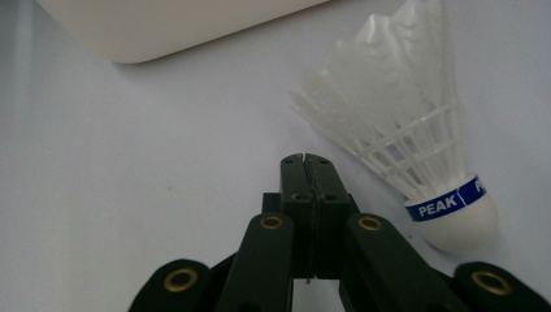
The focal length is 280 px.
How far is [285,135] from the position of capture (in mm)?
137

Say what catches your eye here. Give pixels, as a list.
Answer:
- blue PEAK band (441,200)

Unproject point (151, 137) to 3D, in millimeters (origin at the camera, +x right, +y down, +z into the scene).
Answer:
(-62, -10, 143)

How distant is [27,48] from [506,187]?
27.3 cm

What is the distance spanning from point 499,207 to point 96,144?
0.617 feet

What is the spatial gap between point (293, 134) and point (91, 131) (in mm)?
106

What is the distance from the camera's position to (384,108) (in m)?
0.12

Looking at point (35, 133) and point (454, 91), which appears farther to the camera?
point (35, 133)

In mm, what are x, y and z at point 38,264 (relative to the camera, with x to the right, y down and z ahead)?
(-103, 47, 122)

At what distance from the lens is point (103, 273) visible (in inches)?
4.63

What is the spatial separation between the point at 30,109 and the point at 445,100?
21.4 cm

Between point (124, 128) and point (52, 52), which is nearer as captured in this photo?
point (124, 128)

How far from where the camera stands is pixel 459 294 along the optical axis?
55 mm

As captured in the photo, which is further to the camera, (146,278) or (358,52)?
(358,52)

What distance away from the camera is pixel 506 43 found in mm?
147

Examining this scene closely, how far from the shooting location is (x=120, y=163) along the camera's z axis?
0.454 ft

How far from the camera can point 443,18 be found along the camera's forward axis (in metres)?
0.15

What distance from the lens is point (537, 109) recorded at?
0.13 m
